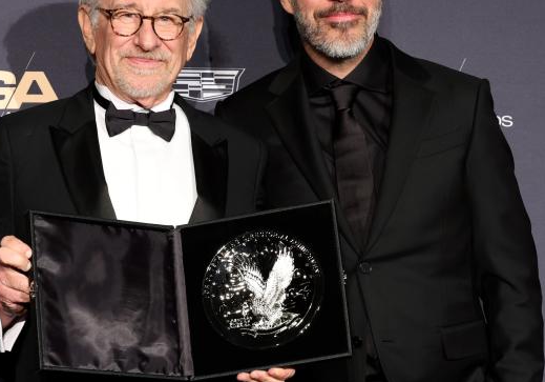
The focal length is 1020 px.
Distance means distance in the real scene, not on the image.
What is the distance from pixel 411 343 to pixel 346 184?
16.2 inches

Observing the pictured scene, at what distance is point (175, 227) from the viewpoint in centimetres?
207

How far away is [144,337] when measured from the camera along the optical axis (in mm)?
2054

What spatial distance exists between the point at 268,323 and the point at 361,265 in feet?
1.22

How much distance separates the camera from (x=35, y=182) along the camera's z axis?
7.39 ft

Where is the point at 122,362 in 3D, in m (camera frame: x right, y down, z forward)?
(-0.30, 0.34, 2.03)

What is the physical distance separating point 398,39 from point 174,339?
1.55 meters

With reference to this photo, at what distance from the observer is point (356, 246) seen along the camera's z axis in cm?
242

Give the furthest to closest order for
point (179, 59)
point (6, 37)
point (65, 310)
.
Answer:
point (6, 37) > point (179, 59) > point (65, 310)

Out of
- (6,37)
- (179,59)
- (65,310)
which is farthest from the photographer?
(6,37)

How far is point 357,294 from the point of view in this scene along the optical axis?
2.41 meters

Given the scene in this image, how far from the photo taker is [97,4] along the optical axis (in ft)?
7.93

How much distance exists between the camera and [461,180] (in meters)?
2.55

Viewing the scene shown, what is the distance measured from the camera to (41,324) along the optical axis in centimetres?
196

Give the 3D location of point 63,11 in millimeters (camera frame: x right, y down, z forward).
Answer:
(-633, -544, 3095)

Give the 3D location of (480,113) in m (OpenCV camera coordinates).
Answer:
(0.52, -0.20, 2.61)

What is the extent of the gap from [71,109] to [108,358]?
641 millimetres

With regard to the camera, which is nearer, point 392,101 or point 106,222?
point 106,222

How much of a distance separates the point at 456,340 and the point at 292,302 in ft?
1.71

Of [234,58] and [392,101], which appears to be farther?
[234,58]

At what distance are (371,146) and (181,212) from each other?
21.7 inches

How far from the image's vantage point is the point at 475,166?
2.56m
